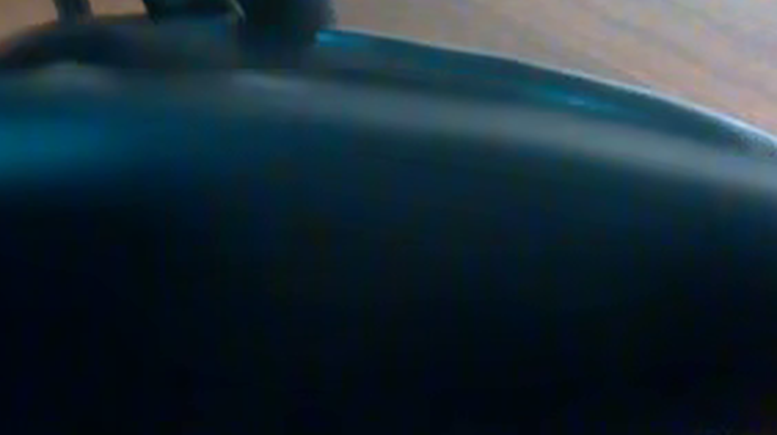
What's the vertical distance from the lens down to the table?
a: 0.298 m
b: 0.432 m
b
